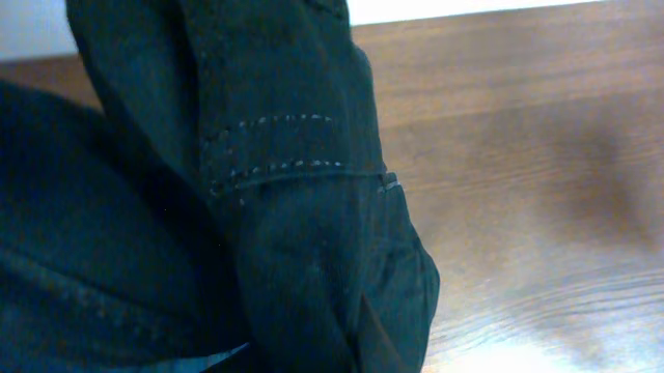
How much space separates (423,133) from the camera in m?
0.427

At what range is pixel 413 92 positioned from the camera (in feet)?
1.436

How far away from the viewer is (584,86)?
0.464 m

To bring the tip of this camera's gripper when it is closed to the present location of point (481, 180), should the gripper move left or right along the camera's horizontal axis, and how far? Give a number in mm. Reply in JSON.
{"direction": "right", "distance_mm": 187}

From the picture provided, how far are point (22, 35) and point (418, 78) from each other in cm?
45.9

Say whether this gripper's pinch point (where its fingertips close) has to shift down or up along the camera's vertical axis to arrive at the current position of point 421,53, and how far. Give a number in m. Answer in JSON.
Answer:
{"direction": "up", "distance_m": 0.214}

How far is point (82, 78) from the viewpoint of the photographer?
402 millimetres

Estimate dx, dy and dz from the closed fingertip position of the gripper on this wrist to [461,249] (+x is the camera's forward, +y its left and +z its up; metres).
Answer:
(0.304, -0.153, -0.040)

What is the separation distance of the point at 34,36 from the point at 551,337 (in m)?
0.675

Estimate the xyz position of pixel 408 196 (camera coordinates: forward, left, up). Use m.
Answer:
(0.408, -0.090, -0.011)

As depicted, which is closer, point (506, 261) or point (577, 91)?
point (506, 261)

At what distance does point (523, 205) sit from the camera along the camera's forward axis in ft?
1.371

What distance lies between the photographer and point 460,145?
428 millimetres

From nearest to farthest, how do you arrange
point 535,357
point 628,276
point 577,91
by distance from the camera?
point 535,357 < point 628,276 < point 577,91

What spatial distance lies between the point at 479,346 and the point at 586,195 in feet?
0.786

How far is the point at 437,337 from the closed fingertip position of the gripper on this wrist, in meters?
0.331

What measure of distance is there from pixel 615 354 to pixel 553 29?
433 mm

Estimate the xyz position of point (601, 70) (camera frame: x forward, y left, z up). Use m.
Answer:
(0.473, -0.380, 0.165)

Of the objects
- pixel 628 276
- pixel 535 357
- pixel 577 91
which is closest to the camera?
pixel 535 357

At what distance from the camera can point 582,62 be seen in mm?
473

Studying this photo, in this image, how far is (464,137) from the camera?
1.413ft

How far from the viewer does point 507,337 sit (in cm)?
38.1

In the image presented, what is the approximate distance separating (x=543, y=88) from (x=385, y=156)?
0.248 meters

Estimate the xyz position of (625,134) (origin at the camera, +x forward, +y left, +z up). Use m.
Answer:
(0.454, -0.397, 0.073)

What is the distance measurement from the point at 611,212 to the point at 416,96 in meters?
0.291

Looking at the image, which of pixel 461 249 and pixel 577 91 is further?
pixel 577 91
